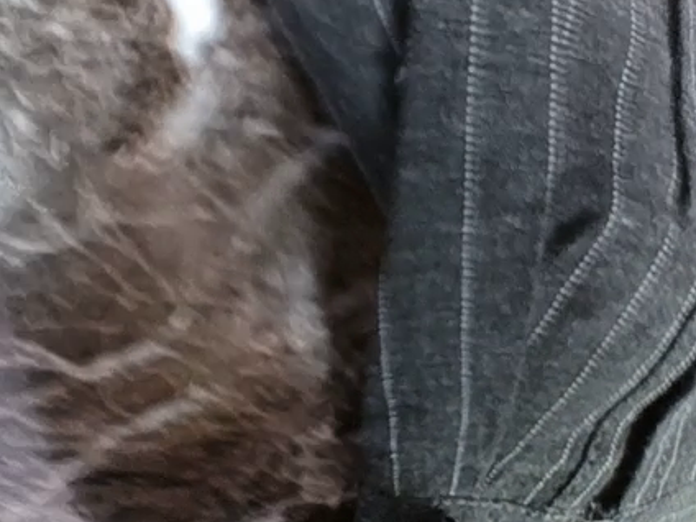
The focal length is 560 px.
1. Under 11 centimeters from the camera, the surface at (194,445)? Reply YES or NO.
YES
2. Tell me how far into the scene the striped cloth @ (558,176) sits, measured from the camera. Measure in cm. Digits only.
7.8
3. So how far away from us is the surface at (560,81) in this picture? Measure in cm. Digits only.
7.5
